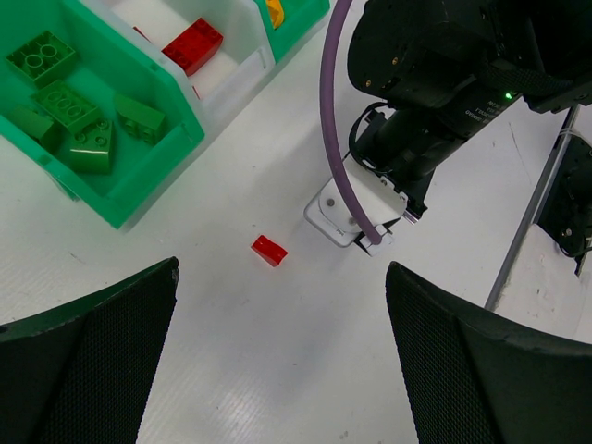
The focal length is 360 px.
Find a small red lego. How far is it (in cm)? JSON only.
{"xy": [269, 250], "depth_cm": 35.8}
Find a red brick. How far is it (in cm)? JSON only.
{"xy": [192, 44], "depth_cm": 37.5}
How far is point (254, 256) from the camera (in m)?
0.364
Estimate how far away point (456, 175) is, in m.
0.481
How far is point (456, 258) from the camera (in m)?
0.446
